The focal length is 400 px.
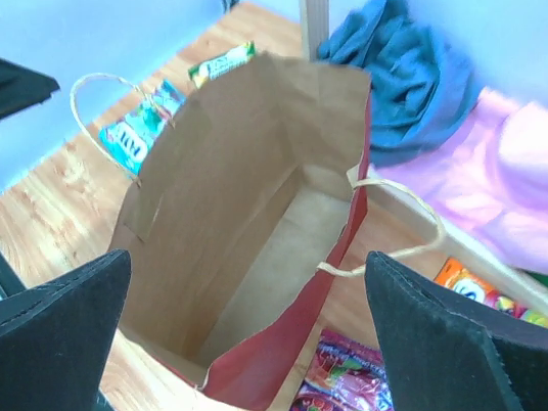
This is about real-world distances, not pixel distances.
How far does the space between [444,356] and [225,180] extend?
0.400 meters

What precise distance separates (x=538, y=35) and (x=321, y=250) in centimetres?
39.5

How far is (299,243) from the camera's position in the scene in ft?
1.903

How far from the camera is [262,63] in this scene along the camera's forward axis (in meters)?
0.413

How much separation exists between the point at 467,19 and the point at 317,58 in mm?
219

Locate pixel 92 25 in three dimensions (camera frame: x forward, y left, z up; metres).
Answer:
(0.720, 0.334, 0.332)

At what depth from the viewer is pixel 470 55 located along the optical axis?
0.599m

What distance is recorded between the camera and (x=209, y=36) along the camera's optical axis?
834 mm

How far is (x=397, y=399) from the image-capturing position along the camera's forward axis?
0.117 m

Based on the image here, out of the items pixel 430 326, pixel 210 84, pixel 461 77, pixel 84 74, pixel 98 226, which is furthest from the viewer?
pixel 84 74

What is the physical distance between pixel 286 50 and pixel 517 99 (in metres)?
0.412

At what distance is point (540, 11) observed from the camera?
1.618 ft

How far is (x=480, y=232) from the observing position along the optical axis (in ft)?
1.662

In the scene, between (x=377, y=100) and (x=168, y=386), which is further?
(x=377, y=100)

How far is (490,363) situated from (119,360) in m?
0.557

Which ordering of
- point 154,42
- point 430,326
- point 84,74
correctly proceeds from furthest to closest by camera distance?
point 154,42
point 84,74
point 430,326

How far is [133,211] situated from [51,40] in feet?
1.694

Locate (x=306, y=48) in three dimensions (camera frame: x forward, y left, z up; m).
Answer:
(0.623, -0.050, 0.245)

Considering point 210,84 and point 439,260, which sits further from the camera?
point 439,260

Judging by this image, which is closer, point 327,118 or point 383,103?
point 327,118

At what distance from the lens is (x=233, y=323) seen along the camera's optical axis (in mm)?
535

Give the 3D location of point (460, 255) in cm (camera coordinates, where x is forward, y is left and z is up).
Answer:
(51.6, -24.0, -6.4)

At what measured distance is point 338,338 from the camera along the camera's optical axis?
0.498 metres
